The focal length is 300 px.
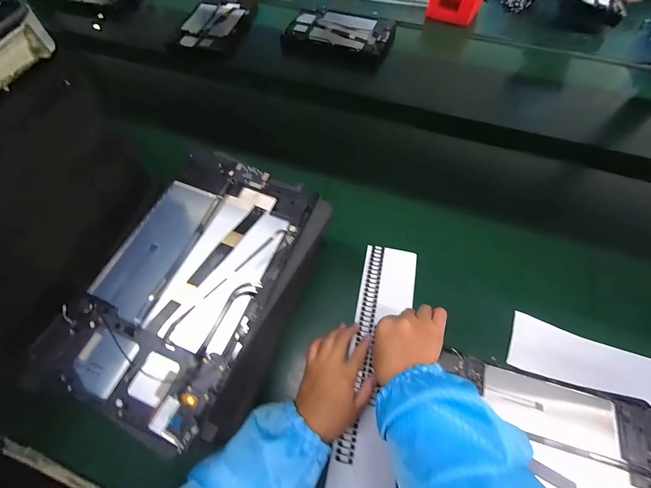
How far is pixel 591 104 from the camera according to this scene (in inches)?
39.39

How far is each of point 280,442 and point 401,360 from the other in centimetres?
14.0

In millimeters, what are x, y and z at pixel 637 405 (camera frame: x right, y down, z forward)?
(324, 167, 307)

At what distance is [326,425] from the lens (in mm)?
321

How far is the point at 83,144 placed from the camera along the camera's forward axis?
0.793 ft

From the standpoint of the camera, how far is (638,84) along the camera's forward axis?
0.743m

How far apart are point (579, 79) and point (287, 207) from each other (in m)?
1.257

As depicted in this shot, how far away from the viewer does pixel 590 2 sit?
2.203 ft

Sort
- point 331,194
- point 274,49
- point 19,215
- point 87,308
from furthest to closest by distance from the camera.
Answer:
point 274,49
point 331,194
point 87,308
point 19,215

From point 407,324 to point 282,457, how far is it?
17.3cm

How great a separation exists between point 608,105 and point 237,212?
1285 mm

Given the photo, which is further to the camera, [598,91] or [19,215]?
[598,91]

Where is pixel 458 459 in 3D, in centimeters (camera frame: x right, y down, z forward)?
(9.7, 15.8, 21.6)

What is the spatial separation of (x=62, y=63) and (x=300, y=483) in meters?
0.396

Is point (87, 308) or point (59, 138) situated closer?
point (59, 138)

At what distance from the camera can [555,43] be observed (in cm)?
77.8

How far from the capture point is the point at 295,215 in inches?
11.47

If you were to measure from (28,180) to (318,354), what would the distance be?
30.9cm

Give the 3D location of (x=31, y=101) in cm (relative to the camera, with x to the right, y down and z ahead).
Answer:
(-19.8, -9.6, 20.0)

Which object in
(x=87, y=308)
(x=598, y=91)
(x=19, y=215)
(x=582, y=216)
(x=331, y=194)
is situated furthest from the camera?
(x=598, y=91)

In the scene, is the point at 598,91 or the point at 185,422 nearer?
the point at 185,422

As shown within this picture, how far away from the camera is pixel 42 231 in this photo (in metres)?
0.232

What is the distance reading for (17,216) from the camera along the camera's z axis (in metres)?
0.209
